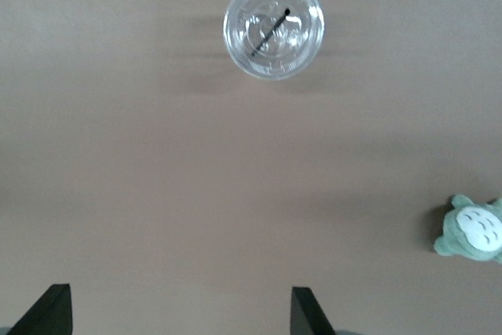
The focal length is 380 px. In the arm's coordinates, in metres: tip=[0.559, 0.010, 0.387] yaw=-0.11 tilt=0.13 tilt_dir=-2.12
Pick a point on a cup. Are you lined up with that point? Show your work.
Cup: at (274, 28)
Spot straight below the gripper: (214, 140)
Gap right in the image ≈ 0.064 m
Gap up in the image ≈ 0.137 m
Image right, in the arm's axes = (cos(yaw), sin(yaw)) = (cos(-0.11), sin(-0.11)) = (0.994, -0.110)
Image up, in the arm's axes = (-sin(yaw), cos(yaw)) = (0.110, 0.994)
Move = gap right × image right + gap up × image up = 0.064 × (0.994, -0.110) + 0.137 × (0.110, 0.994) = (0.079, 0.129) m
New position = tip + move = (0.559, 0.010) + (0.079, 0.129) = (0.638, 0.139) m
Distance to move = √(0.079² + 0.129²) = 0.151 m
Lined up (within 0.02 m)? 0.151 ≥ 0.02, so no
